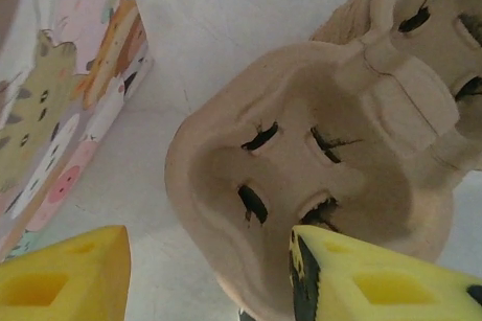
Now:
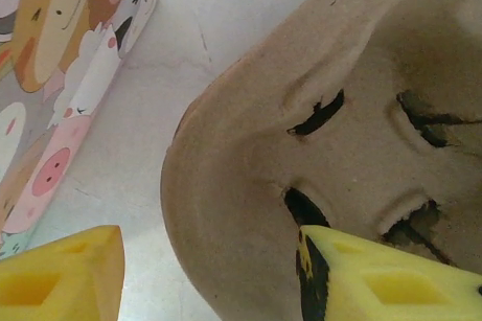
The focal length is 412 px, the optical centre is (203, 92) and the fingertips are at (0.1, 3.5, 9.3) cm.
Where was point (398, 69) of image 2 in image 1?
[311, 112]
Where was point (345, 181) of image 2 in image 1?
[278, 182]
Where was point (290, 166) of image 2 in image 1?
[242, 170]
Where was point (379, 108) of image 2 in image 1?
[300, 136]
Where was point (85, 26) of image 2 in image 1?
[112, 73]
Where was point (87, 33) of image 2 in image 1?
[112, 79]
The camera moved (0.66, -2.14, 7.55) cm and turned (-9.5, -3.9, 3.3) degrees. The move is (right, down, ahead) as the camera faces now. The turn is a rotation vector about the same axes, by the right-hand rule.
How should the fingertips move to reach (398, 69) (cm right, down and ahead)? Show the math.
In image 1: (311, 112)
Lens distortion: small
With the camera's turn undone = (311, 112) rotated by (9.5, 3.9, -3.3) degrees = (341, 36)
Shift in x = 341 − 398 = -57 px
Pixels from centre = 341 − 203 = 138 px
Depth = (focal length × move right − pixels from centre × move ahead) / shift = (412 × 0.66 − 138 × 7.55) / (-57) = (271.92 − 1041.9) / (-57) = -769.98 / (-57) = 13.5 cm
Right of the camera = (x − centre x) × depth / focal length = (398 − 203) × 13.5 / 412 = 6.4 cm
Down from the camera = (y − centre y) × depth / focal length = (69 − 92) × 13.5 / 412 = -0.8 cm
Offset = (right, down, depth) − fingertips = (6.4, -0.8, 13.5) − (0.1, 3.5, 9.3) = (6.3, -4.3, 4.2) cm
Between the fingers? no
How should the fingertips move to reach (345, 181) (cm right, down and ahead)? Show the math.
In image 1: (278, 182)
Lens distortion: small
With the camera's turn undone = (278, 182) rotated by (9.5, 3.9, -3.3) degrees = (309, 108)
Shift in y = 108 − 181 = -73 px
Pixels from centre = 108 − 92 = 16 px
Depth = (focal length × move down − pixels from centre × move ahead) / shift = (412 × (-2.14) − 16 × 7.55) / (-73) = (-881.68 − 120.8) / (-73) = -1002.48 / (-73) = 13.7 cm
Right of the camera = (x − centre x) × depth / focal length = (345 − 203) × 13.7 / 412 = 4.7 cm
Down from the camera = (y − centre y) × depth / focal length = (181 − 92) × 13.7 / 412 = 3.0 cm
Offset = (right, down, depth) − fingertips = (4.7, 3.0, 13.7) − (0.1, 3.5, 9.3) = (4.6, -0.5, 4.4) cm
Between the fingers? no
